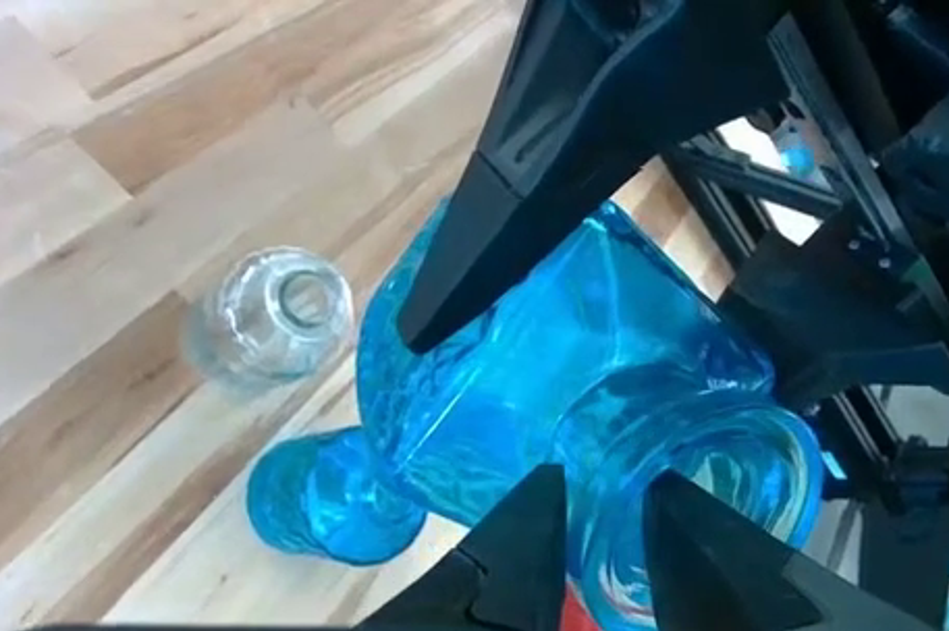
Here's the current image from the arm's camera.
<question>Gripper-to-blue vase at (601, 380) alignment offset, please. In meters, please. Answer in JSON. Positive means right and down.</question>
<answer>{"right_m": -0.002, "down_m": -0.015}</answer>
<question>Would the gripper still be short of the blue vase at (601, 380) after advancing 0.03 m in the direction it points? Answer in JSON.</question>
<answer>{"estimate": false}</answer>
